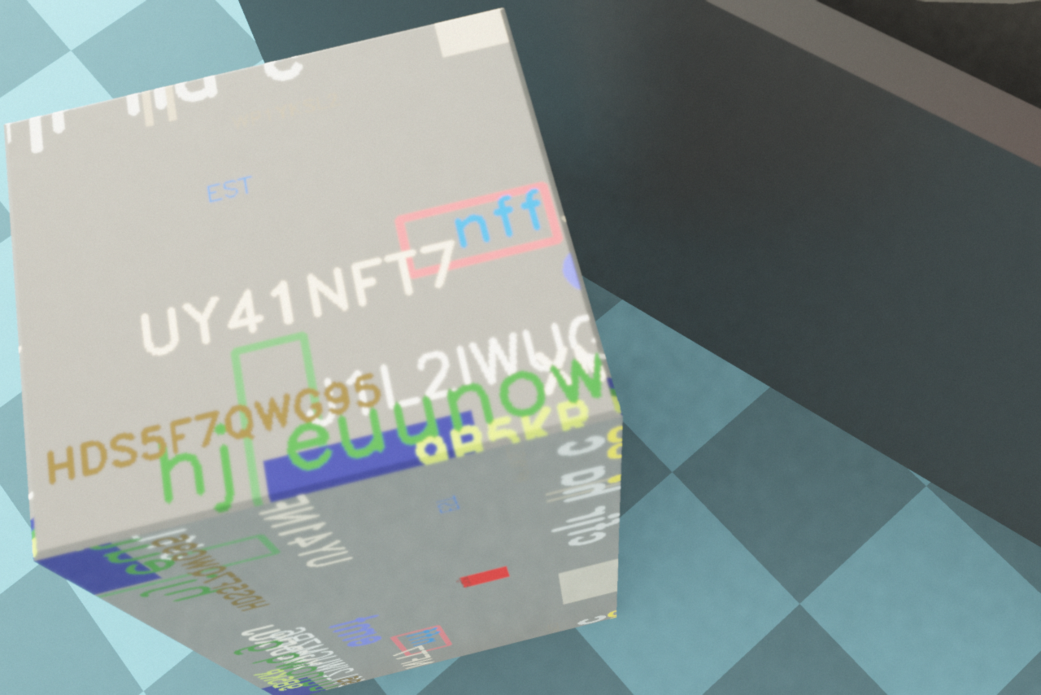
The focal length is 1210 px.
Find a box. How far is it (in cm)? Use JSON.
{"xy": [316, 361], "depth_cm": 15.7}
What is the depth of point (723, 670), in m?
0.262
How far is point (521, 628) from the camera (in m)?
0.255
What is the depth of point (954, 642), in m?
0.261
